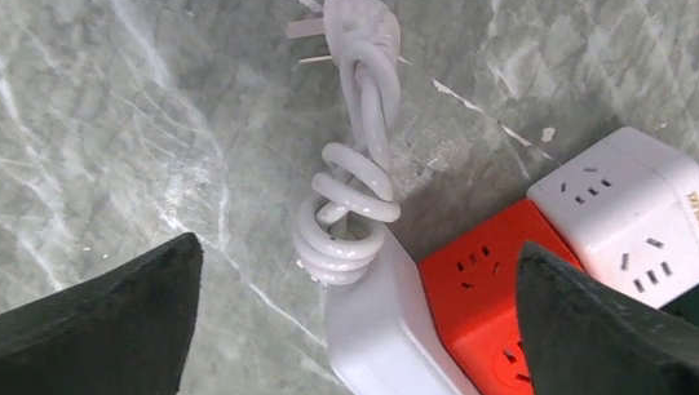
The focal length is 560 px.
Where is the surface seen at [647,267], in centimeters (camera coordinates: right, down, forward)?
(11.9, 2.8, 21.5)

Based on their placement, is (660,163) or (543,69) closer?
(660,163)

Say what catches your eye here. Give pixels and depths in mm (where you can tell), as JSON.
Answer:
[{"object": "socket", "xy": [403, 373], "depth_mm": 188}, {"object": "worktop", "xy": [30, 63], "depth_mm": 212}, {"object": "plug", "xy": [359, 18], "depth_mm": 192}, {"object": "curly cord", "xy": [346, 213]}]

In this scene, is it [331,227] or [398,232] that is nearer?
[331,227]

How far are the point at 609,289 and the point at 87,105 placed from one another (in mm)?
198

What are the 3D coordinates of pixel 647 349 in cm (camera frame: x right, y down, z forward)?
(4.2, 2.1, 7.6)

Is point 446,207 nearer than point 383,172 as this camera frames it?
No

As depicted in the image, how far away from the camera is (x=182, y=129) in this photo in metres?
0.229

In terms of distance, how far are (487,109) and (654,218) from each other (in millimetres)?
82

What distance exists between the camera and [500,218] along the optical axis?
0.784 feet

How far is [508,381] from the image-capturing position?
0.713ft

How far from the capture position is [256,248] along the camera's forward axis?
25.2 cm

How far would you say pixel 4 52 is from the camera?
0.210m

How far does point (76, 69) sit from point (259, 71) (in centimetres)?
6.8

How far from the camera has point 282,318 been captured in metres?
0.267

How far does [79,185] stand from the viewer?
0.759 feet

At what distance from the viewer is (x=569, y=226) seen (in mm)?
214

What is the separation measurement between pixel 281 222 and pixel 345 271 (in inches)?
2.32
